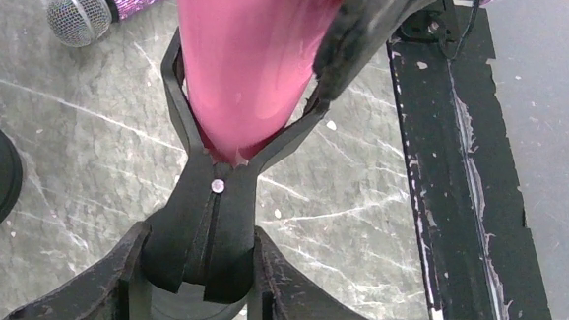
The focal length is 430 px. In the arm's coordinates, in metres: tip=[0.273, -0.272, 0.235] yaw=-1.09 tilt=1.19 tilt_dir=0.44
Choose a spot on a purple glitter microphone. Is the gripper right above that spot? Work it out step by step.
Purple glitter microphone: pixel (87, 6)
Spot straight below the gripper: (206, 230)
Gap right in the picture ≈ -0.099 m
Gap up in the picture ≈ 0.224 m
Picture right, in the arm's axes = (cos(yaw), sin(yaw)) = (cos(-1.09), sin(-1.09)) = (0.462, -0.887)
Picture up, in the arm's axes = (-sin(yaw), cos(yaw)) = (0.887, 0.462)
Move = gap right × picture right + gap up × picture up = -0.099 × (0.462, -0.887) + 0.224 × (0.887, 0.462) = (0.153, 0.191) m
Goal = tip + move = (0.273, -0.272) + (0.153, 0.191) = (0.426, -0.081) m
Distance to move = √(0.153² + 0.191²) = 0.245 m
Lined up (within 0.02 m)? 0.245 ≥ 0.02, so no
